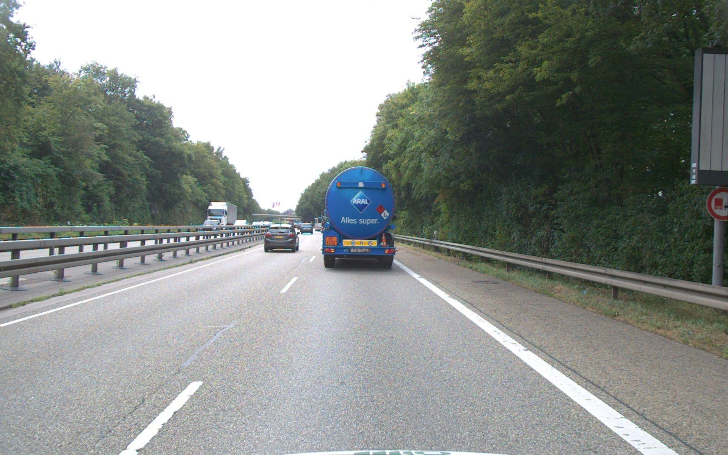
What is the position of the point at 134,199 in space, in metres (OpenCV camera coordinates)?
(-28.36, -2.81, 73.68)

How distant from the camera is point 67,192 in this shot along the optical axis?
5376 cm

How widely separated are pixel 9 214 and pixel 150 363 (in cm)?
4407

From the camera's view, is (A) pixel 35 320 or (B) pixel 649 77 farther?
(B) pixel 649 77

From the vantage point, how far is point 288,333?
28.3 ft

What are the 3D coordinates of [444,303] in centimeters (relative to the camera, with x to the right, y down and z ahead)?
(149, 151, 1217)

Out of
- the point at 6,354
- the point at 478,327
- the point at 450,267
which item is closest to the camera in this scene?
the point at 6,354

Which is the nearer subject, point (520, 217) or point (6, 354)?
point (6, 354)

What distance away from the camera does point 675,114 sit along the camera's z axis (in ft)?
44.0

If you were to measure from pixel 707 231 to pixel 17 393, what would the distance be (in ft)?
41.9

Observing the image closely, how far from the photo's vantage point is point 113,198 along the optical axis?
6644 centimetres

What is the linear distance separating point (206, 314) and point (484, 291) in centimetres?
709

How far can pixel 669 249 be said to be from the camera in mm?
14715

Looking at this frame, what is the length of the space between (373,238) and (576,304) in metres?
8.73

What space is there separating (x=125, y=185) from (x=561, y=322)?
65.2 metres

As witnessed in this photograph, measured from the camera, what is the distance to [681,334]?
28.8 ft

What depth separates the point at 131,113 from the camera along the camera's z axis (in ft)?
225

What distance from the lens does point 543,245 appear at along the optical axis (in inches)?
934

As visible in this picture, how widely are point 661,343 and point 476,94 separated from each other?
490 inches

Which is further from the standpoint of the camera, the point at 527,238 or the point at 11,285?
the point at 527,238

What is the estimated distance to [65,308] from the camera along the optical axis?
1088 cm

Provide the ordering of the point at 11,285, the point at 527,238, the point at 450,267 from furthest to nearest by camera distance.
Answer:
1. the point at 527,238
2. the point at 450,267
3. the point at 11,285

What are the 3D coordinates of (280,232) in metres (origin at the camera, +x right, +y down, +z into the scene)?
(-4.66, 0.45, 32.01)
